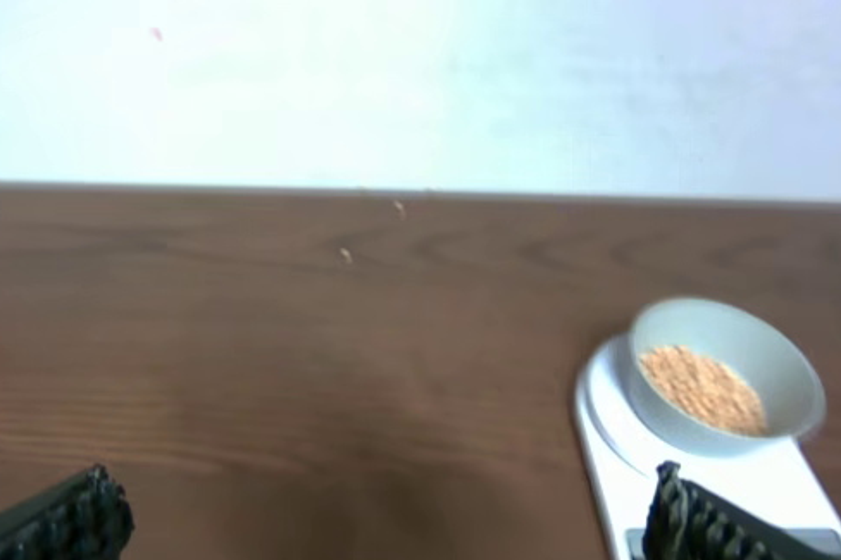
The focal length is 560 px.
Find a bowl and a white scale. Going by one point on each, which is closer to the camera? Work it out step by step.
Bowl: at (707, 326), depth: about 41.2 cm
White scale: at (764, 481), depth: about 37.3 cm
Comparison: 37.3 < 41.2
Closer: white scale
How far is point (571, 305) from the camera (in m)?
0.523
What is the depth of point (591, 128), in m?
0.590
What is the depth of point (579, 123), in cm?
58.5
